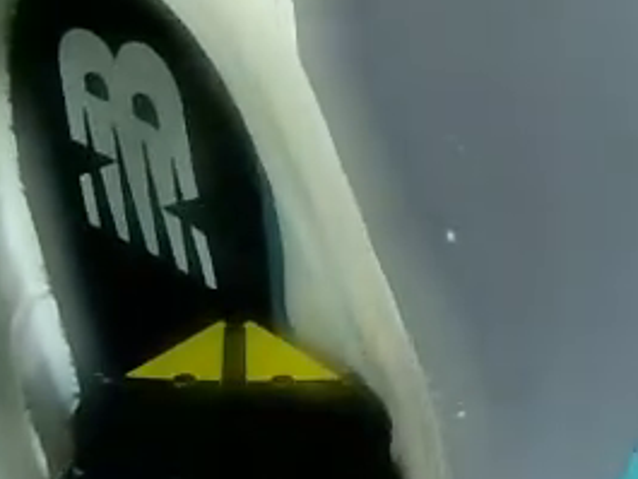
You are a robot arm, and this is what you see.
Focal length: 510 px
What's the distance between pixel (526, 85) and the black insole at pixel (140, 162) (cm)? Leave out the unit.
=> 12.1
What's the distance between pixel (210, 191) and pixel (615, 107) (cm)? Leave out the unit.
=> 14.8
What's the distance between pixel (499, 314) and pixel (193, 169) (cm)? Leave out the unit.
=> 12.8
What's the distance between pixel (39, 66) and pixel (482, 297) (cm)? Leave out the unit.
=> 15.3
Could you estimate how far the black insole at pixel (140, 162) is from the camera (cm)? Leave out the unit.
=> 9.8
Let me know the depth of pixel (193, 169). I need it in cm. Leave out the unit.
=> 9.6
Work out how far pixel (526, 85) is from the camera's viewpoint. I need it in cm. Leave out the unit.
=> 15.0
